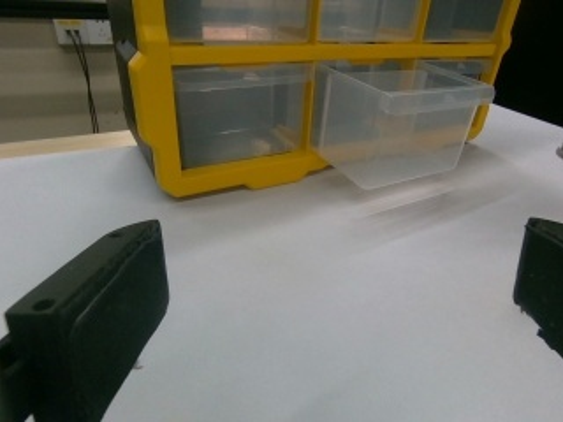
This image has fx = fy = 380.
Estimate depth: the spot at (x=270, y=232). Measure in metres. 0.291 m
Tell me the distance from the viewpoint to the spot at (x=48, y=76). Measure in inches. 52.0 in
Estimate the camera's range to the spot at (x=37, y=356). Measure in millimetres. 59 mm
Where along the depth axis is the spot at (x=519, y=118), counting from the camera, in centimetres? 58.0 cm
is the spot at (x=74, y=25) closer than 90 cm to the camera no
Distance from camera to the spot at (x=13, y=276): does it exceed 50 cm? no
